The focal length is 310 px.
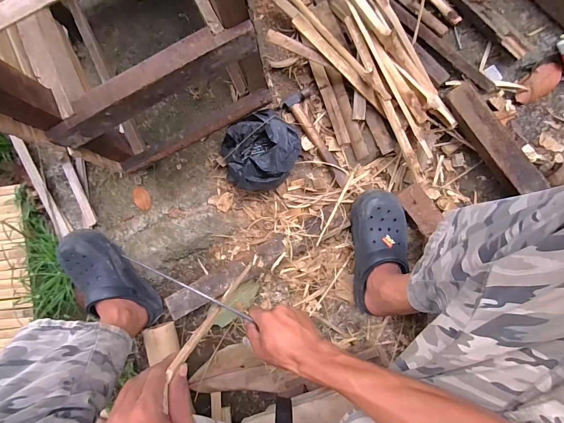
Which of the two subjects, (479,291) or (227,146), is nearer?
(479,291)

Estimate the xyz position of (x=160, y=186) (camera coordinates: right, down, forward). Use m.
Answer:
(-0.295, -0.060, 0.755)

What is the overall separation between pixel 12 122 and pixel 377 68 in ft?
2.138

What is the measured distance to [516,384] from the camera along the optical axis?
0.309 meters

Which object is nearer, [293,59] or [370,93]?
[370,93]

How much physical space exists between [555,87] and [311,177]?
0.592 metres

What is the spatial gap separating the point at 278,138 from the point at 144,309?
19.28 inches

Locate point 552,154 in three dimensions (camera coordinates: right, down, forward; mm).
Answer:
(614, -131, 716)

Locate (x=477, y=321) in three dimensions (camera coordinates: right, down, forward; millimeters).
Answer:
(221, 124, 356)

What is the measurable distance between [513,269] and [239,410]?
2.203ft

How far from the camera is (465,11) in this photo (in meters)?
0.696

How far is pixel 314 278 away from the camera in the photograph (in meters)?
0.726

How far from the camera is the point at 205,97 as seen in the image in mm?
768

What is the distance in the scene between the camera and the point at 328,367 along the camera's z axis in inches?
15.07

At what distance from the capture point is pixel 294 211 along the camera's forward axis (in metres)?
0.725

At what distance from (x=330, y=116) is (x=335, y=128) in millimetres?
31

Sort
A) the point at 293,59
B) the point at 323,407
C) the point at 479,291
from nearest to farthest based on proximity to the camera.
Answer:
the point at 479,291 → the point at 323,407 → the point at 293,59

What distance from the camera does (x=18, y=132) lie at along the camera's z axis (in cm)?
43.9

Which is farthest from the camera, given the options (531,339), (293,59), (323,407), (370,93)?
(293,59)

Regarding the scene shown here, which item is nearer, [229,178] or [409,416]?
[409,416]

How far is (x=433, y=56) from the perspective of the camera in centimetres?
70.8

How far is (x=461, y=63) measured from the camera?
2.242ft

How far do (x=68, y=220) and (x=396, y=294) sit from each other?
0.770m
